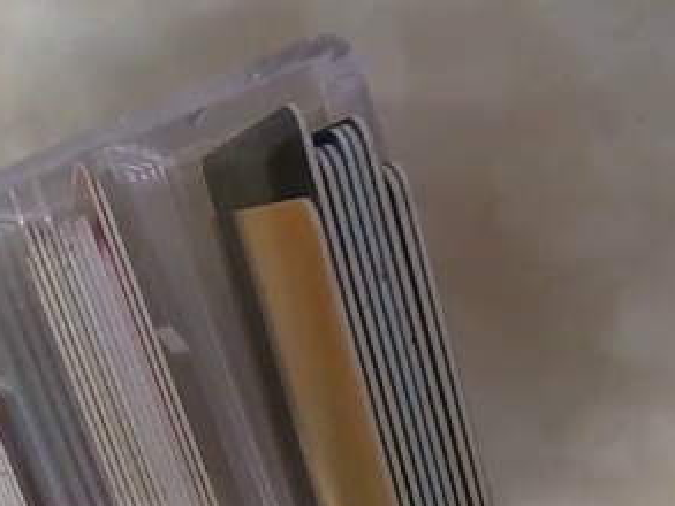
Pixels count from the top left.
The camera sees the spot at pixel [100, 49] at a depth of 0.166 meters.
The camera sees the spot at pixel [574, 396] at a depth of 0.150 meters.
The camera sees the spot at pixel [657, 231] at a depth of 0.141 meters.
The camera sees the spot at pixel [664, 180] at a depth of 0.139 meters.
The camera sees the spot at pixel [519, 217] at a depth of 0.147 meters.
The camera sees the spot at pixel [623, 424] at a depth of 0.148 meters.
